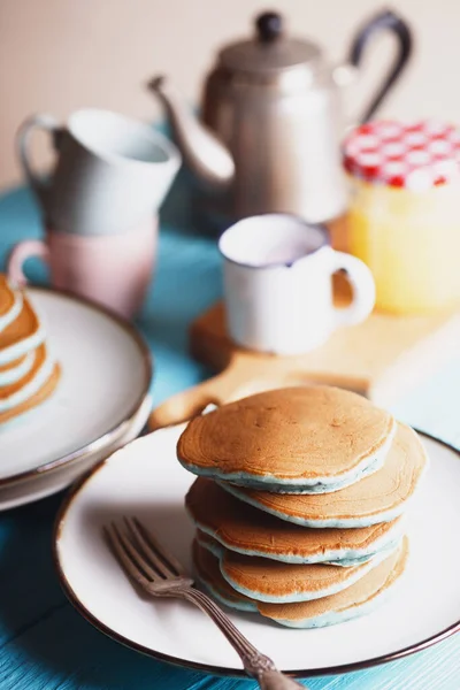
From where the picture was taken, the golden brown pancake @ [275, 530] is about 0.696 m away.
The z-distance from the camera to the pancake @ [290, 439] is 0.705 m.
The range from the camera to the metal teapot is 1.032 m.
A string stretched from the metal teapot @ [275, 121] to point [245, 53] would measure 0.057 m.
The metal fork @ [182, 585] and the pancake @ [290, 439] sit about 0.089 m from each other.
